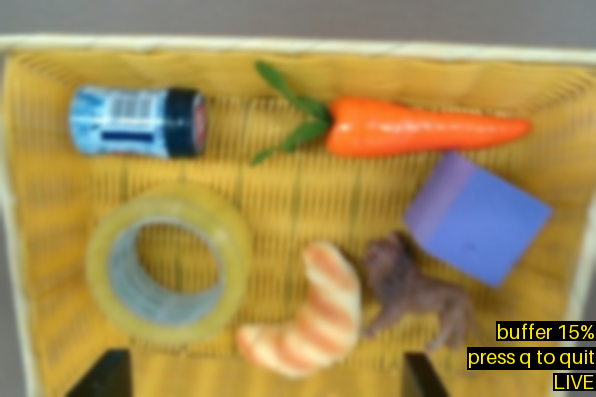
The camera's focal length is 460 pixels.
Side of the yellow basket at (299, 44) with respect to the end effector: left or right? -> right
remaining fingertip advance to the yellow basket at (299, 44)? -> 11.0 centimeters
